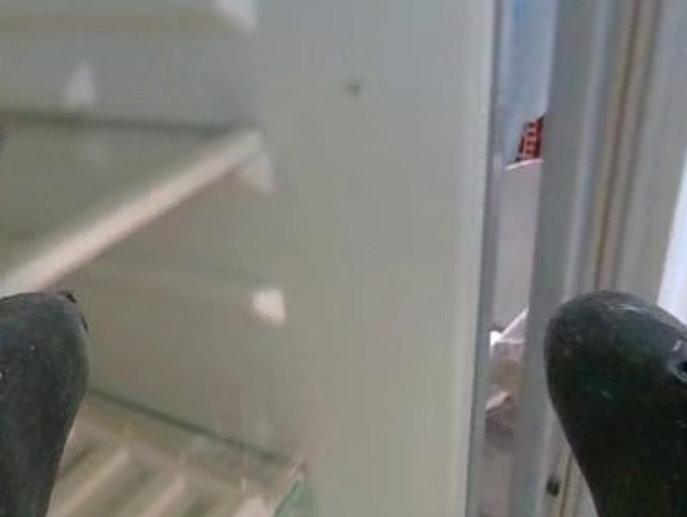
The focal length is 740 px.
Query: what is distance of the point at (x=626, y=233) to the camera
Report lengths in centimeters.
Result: I'd say 25.5 cm.
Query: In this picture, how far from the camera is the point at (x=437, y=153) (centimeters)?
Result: Maybe 26.2 cm.
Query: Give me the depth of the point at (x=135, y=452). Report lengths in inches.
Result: 14.3 in from the camera.
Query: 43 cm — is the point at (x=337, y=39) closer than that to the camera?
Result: yes
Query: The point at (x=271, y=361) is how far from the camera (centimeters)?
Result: About 33.8 cm.
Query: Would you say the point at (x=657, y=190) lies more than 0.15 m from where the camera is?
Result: yes
